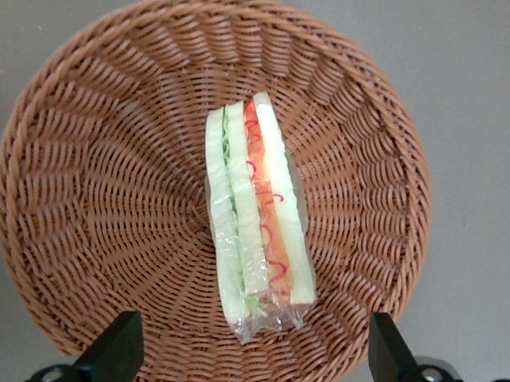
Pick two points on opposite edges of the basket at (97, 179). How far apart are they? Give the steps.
Actual size: about 29.1 cm
Edge pixels: (29, 85), (399, 316)
Size in pixels = sqrt((399 - 29)^2 + (316 - 85)^2) = 436 px
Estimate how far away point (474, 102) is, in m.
0.31
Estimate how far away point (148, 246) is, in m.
0.30
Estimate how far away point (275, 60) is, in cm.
27.0
